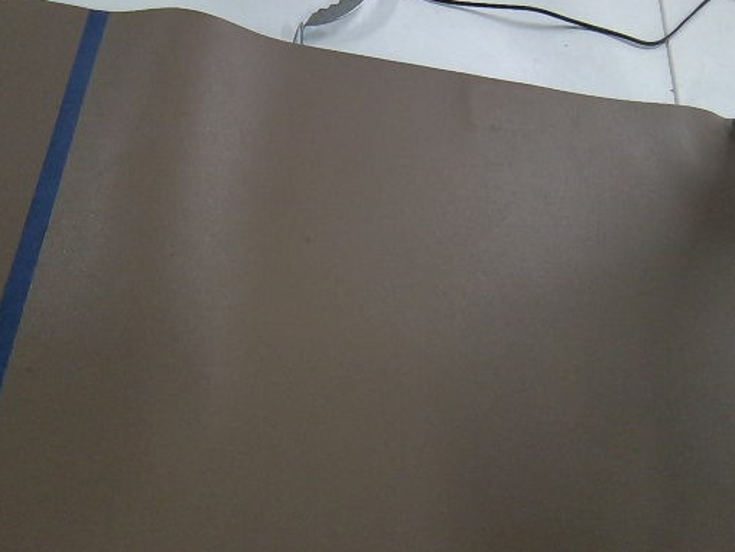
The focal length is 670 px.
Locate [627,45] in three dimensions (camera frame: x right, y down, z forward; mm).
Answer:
(217, -192, 557)

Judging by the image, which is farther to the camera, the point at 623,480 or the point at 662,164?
the point at 662,164

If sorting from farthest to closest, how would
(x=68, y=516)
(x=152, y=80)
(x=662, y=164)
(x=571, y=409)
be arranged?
(x=662, y=164)
(x=152, y=80)
(x=571, y=409)
(x=68, y=516)

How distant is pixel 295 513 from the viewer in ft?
0.900

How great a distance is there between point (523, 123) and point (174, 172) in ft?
0.621

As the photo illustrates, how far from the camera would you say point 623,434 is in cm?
31.3

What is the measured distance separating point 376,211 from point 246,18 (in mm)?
244

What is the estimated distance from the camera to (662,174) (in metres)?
0.375

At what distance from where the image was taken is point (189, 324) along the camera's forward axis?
29.5cm

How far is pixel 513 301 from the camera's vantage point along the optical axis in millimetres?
329

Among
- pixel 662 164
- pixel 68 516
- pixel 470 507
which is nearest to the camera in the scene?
pixel 68 516

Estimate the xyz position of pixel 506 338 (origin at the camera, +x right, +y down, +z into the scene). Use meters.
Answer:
(0.066, 0.030, 0.321)

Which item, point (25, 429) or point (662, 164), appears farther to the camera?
point (662, 164)

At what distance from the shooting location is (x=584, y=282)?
34.1 cm

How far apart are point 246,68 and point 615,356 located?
238mm

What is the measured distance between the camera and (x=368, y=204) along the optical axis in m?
0.335

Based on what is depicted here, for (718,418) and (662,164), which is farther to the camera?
(662,164)

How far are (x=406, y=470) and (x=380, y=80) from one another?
8.04 inches

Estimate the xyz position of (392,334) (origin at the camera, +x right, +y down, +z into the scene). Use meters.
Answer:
(0.011, 0.027, 0.311)

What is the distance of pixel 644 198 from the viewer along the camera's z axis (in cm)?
36.7

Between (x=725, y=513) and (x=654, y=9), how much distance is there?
445 mm

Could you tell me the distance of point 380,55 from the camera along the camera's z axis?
50.5 cm

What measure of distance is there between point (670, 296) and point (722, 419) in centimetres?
6.4
